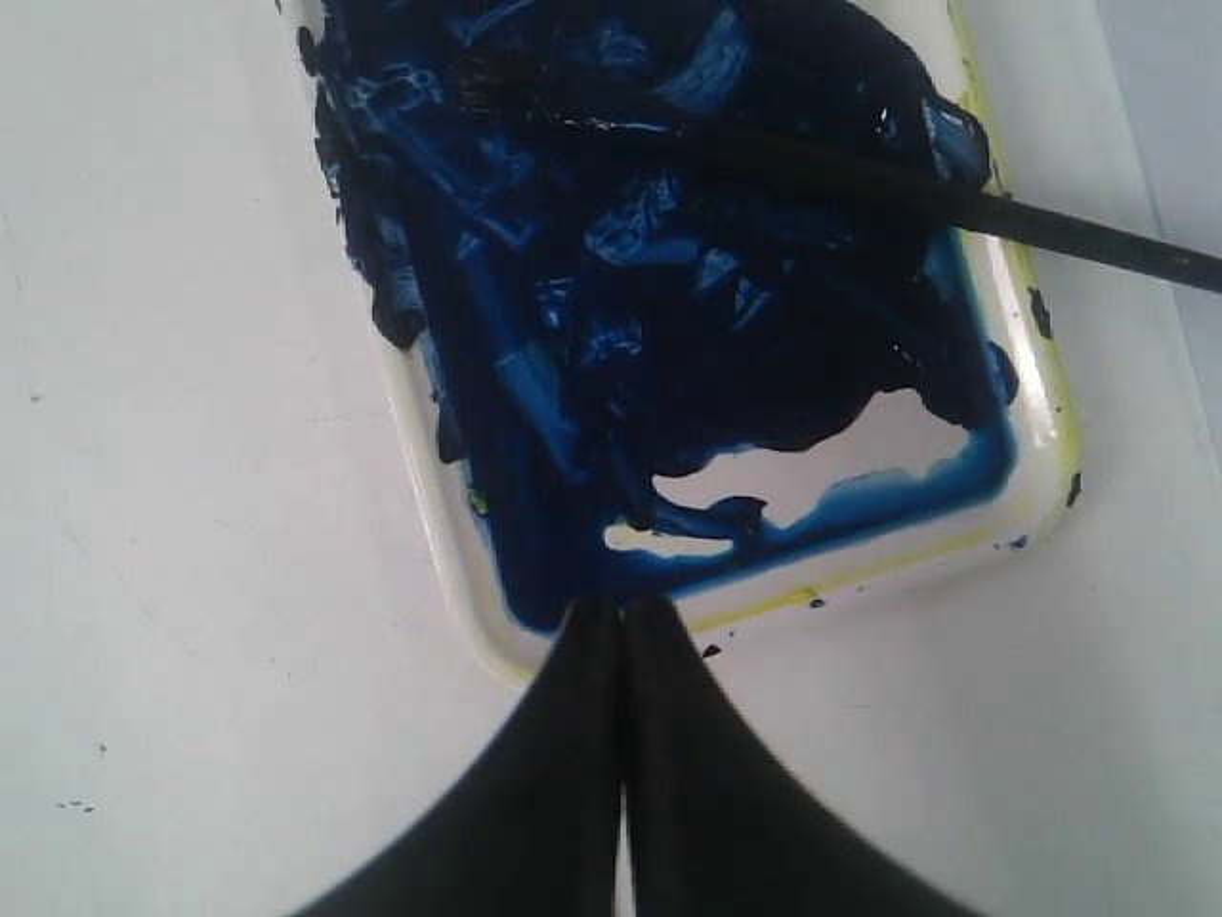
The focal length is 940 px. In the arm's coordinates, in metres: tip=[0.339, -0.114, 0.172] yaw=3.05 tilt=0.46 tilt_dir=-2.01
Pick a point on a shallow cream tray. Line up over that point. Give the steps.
Shallow cream tray: at (443, 556)
Where the gripper would land: (526, 564)
Error right in the picture ≈ -0.023 m
Error up in the picture ≈ 0.003 m
Picture right, in the arm's axes = (cos(yaw), sin(yaw)) = (cos(3.05), sin(3.05)) = (-0.996, 0.091)
Picture up, in the arm's axes = (-sin(yaw), cos(yaw)) = (-0.091, -0.996)
Move = error right × picture right + error up × picture up = -0.023 × (-0.996, 0.091) + 0.003 × (-0.091, -0.996) = (0.023, -0.005) m
Goal = tip + move = (0.339, -0.114) + (0.023, -0.005) = (0.362, -0.119) m
Distance to move = √(0.023² + (-0.005)²) = 0.024 m
Already lined up (within 0.02 m)? 0.024 ≥ 0.02, so no
